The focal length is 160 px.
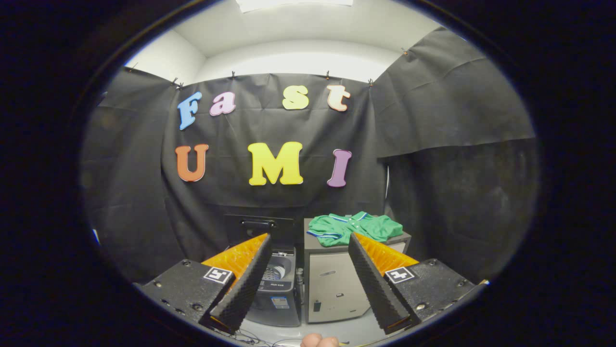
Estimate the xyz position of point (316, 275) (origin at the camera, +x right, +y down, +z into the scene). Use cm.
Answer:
(1.4, 40.2, 43.5)

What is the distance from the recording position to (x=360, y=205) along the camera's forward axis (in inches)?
42.41

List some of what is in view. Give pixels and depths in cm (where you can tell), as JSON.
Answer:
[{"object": "small dark top-loading washing machine", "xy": [279, 291]}, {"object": "green garment", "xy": [353, 228], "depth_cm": 56.2}, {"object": "pale grey cabinet", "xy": [337, 284], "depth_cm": 44.4}]

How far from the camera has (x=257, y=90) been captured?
98.2cm

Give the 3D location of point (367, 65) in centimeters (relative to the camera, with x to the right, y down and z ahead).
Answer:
(50.3, -115.0, 97.0)

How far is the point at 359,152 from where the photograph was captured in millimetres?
1081

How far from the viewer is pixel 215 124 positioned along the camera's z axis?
3.130 feet

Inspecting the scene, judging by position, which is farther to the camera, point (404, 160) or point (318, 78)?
point (318, 78)

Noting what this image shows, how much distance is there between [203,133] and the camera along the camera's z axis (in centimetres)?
94.3

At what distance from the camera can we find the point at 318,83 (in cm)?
104.2

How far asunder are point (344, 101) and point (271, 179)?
867mm

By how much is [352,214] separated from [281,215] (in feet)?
1.708

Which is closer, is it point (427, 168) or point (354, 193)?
point (427, 168)

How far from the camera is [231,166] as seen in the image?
0.977 m

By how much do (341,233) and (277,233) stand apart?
0.358 meters

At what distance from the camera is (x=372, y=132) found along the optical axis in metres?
1.060

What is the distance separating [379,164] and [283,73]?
1.136 m

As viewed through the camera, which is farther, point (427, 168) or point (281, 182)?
point (281, 182)
